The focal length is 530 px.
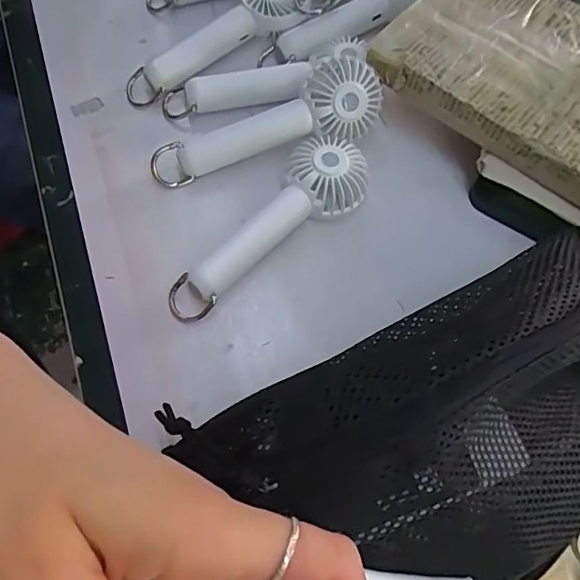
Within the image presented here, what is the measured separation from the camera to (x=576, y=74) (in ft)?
1.175

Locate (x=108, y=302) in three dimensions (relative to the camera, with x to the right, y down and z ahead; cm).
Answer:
(-11.7, 0.8, 33.8)

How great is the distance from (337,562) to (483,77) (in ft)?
1.059

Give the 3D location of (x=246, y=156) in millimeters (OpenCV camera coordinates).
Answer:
(-31, -95, 375)

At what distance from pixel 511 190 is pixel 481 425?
178mm

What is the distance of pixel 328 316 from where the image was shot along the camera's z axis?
348mm

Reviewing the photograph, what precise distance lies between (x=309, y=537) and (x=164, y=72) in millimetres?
350

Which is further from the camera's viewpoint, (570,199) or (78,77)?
(78,77)

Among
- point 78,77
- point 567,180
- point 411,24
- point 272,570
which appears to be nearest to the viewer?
point 272,570

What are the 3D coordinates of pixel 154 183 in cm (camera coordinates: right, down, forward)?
(-9.6, -7.6, 37.3)

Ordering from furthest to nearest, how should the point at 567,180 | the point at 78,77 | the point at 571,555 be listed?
1. the point at 78,77
2. the point at 567,180
3. the point at 571,555

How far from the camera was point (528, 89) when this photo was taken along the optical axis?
0.349m

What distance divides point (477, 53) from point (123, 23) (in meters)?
0.303

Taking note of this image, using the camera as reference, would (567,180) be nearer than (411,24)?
Yes

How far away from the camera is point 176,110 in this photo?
389 millimetres

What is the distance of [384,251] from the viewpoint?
37.0 centimetres

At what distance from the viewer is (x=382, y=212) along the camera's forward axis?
0.376 metres

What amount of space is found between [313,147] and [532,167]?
14.1 cm

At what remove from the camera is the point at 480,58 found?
35.9 centimetres

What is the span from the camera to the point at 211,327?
0.329 meters

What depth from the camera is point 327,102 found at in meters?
0.357

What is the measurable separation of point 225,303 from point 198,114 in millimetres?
153

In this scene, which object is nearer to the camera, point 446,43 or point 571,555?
point 571,555
